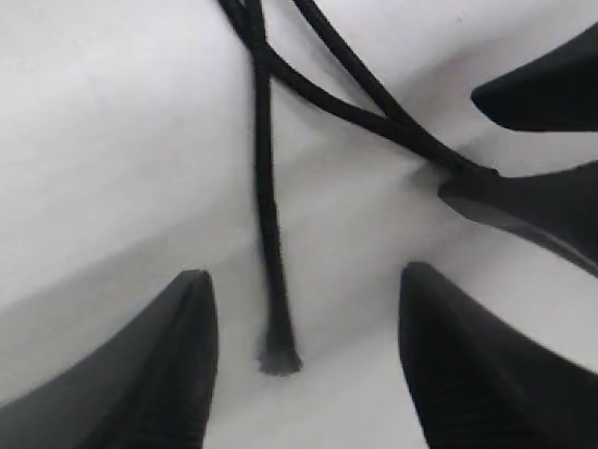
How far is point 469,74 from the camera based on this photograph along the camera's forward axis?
0.22 m

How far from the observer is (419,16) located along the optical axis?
0.21 meters

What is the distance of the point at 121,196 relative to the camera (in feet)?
0.63

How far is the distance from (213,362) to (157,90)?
0.11m

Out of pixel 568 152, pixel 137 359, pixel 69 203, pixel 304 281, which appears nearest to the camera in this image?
pixel 137 359

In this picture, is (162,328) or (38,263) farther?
(38,263)

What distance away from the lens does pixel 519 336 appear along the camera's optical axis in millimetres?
86

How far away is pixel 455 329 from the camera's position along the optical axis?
8.7cm

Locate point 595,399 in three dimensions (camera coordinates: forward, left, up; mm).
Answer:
(65, -35, -21)

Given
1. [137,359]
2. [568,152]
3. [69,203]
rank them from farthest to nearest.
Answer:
[568,152] → [69,203] → [137,359]

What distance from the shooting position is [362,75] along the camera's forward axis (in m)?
0.20

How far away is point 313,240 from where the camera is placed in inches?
8.48

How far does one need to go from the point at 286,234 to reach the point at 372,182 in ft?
0.14

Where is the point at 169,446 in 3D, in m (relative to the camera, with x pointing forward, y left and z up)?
(0.087, 0.020, -0.035)

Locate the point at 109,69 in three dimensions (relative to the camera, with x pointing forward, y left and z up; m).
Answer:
(0.182, 0.065, 0.053)

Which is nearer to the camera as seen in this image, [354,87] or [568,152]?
[354,87]

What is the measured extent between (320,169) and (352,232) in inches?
1.18

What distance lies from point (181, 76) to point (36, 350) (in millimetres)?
109

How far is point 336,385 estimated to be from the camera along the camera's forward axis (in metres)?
0.23

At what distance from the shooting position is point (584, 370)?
7.5 cm

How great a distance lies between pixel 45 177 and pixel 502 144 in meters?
0.18

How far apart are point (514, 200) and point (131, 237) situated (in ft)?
0.44
